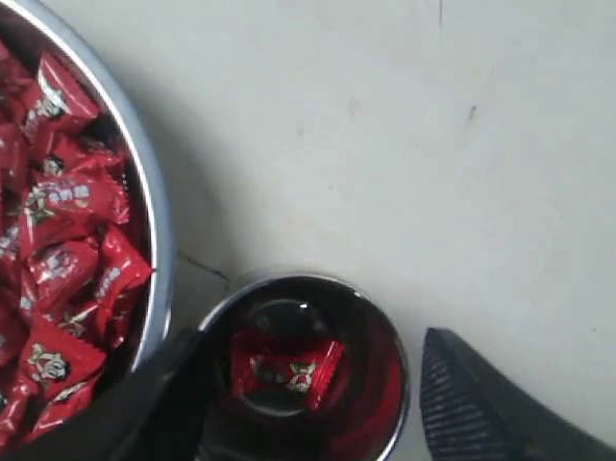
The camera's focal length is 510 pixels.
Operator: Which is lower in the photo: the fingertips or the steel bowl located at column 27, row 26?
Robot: the fingertips
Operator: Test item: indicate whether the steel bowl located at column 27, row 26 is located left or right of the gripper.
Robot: left
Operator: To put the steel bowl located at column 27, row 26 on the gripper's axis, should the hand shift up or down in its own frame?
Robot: up
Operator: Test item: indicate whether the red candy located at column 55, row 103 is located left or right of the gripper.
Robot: left
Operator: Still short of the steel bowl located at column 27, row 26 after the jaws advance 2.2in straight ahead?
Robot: yes
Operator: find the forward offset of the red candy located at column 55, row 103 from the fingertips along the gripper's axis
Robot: 0.104m
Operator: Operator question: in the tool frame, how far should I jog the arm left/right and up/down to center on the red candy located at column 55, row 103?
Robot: 0.100m to the left, then 0.047m up
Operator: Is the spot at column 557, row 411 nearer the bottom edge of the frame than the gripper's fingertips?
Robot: yes
